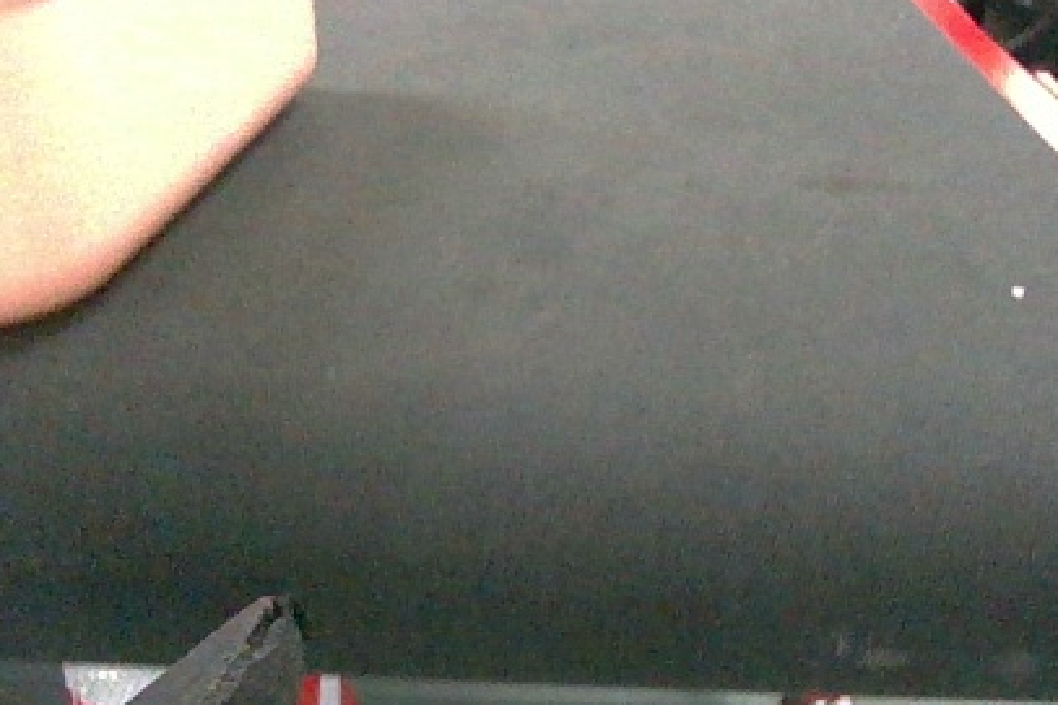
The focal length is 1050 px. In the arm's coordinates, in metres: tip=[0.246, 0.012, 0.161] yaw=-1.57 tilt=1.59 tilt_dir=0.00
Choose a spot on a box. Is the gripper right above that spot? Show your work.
Box: pixel (6, 32)
Spot straight below the gripper: below the image
Error right in the image ~ -0.172 m
Error up in the image ~ 0.201 m
Image right, in the arm's axes = (cos(yaw), sin(yaw)) = (cos(-1.57), sin(-1.57)) = (0.001, -1.000)
Image up, in the arm's axes = (-sin(yaw), cos(yaw)) = (1.000, 0.001)
Move = error right * image right + error up * image up = -0.172 * (0.001, -1.000) + 0.201 * (1.000, 0.001) = (0.201, 0.172) m
Target = tip + move = (0.246, 0.012) + (0.201, 0.172) = (0.447, 0.184) m
Length of the move = sqrt(0.201**2 + 0.172**2) = 0.265 m
Lined up (within 0.02 m)? 0.265 >= 0.02, so no
